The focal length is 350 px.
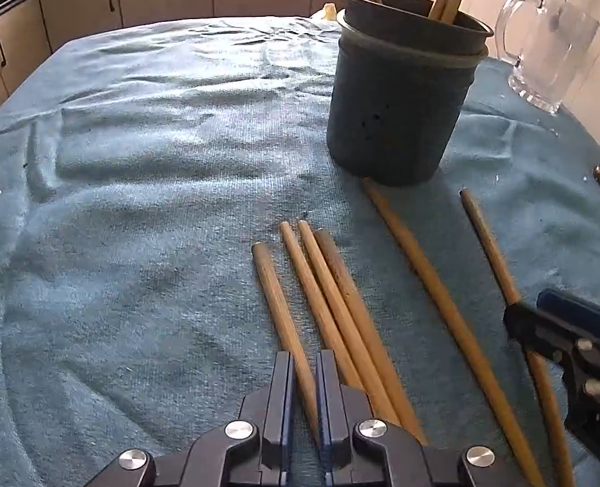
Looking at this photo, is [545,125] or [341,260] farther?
[545,125]

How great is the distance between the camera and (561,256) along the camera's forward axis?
0.185 m

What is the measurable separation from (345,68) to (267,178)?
75mm

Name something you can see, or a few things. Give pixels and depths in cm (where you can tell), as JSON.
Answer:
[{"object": "dark utensil holder", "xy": [401, 105], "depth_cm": 15.8}, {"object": "glass mug", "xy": [547, 54]}]

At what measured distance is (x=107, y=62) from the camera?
28.8cm

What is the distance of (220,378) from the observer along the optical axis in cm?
12.5

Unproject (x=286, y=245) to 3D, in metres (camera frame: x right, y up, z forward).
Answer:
(-0.007, -0.001, 0.166)

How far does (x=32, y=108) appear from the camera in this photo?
23.4 cm

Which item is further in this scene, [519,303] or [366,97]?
[366,97]

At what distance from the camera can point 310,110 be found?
242mm

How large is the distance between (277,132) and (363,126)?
0.066m

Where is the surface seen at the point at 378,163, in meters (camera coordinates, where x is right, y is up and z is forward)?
(0.044, 0.045, 0.189)

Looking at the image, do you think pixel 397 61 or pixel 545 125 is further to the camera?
pixel 545 125

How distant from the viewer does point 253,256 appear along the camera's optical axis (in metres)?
0.160

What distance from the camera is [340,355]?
13.0 cm

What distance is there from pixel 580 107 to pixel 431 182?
20.31 inches

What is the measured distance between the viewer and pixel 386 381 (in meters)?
0.126
